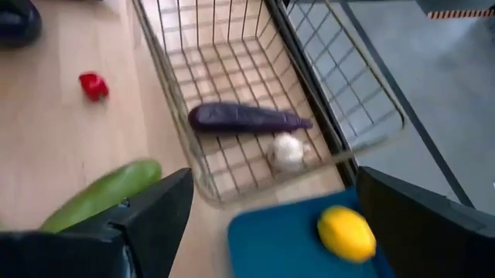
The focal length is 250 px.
Input: I need the width of the white garlic.
Output: Maybe 4.2 centimetres.
Input: Is it the white garlic or the green cucumber that's farther from the camera?
Output: The white garlic lies farther out.
